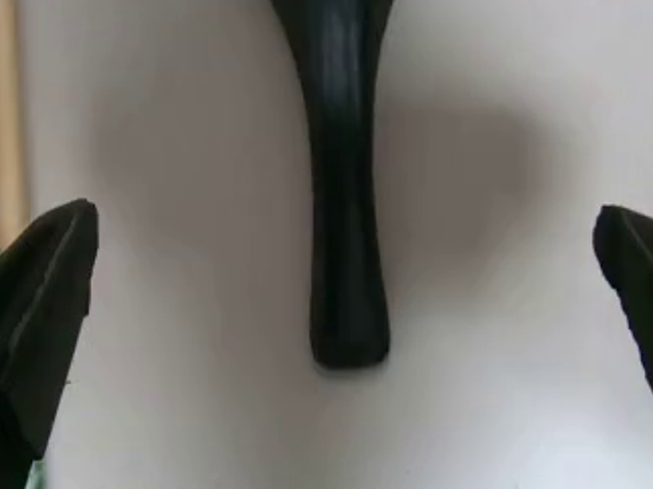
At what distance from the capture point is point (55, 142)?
191 millimetres

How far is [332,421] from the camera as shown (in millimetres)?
195

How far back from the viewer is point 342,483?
7.73 inches

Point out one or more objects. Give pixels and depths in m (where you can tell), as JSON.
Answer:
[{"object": "drawer", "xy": [629, 61]}, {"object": "black spoon", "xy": [336, 118], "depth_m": 0.178}]

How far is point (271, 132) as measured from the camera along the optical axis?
0.626ft

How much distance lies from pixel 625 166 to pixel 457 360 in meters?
0.07

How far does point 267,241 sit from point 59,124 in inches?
2.74

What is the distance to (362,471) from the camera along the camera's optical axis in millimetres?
196

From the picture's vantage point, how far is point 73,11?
0.614 ft

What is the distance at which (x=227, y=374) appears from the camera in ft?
0.64

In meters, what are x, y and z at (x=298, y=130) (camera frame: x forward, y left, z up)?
(0.191, 0.008, 0.033)

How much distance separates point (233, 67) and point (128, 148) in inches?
1.51

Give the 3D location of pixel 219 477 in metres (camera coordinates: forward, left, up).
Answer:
(0.195, 0.032, -0.069)

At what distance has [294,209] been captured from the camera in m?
0.19

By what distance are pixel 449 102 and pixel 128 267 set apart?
10.4cm
